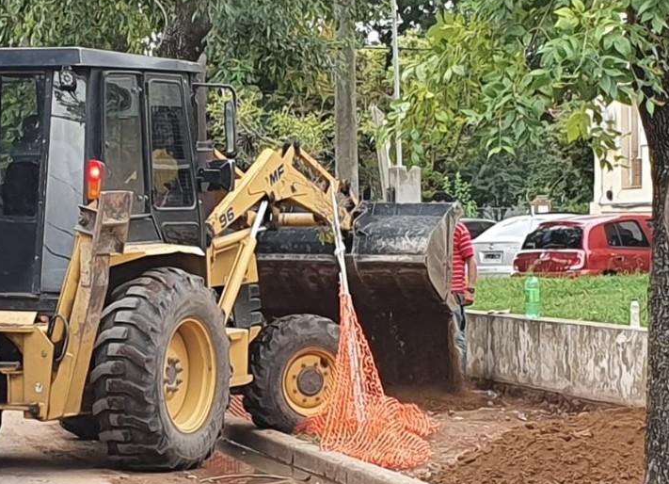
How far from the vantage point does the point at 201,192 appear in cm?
1096

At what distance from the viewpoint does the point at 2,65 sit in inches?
386

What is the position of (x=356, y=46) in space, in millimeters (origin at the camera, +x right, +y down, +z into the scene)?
(274, -2477, 17137)

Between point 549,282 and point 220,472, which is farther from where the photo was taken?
point 549,282

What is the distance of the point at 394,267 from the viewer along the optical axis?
40.6 feet

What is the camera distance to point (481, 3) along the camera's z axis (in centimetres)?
670

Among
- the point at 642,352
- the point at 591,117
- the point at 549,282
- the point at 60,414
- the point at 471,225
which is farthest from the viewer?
the point at 471,225

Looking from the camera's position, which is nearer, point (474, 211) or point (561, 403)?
point (561, 403)

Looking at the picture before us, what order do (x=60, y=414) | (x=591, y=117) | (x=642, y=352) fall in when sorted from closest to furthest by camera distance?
(x=591, y=117) < (x=60, y=414) < (x=642, y=352)

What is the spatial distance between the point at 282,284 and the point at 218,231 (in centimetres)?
223

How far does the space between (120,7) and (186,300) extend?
6.59 m

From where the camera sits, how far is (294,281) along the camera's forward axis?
43.7ft

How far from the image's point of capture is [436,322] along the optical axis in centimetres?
1323

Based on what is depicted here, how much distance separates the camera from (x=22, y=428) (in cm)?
1231

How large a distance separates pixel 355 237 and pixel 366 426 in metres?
2.41

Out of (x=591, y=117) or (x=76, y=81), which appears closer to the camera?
(x=591, y=117)

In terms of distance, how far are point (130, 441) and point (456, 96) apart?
3.78 m

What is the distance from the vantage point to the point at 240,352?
443 inches

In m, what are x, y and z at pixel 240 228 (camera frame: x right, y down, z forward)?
(-0.83, -0.12, 11.86)

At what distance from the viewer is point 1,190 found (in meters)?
9.78

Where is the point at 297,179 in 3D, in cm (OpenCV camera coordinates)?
(-33, -56, 1216)

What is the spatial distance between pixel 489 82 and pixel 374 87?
33246 millimetres

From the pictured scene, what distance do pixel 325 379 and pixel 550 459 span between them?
10.4 ft
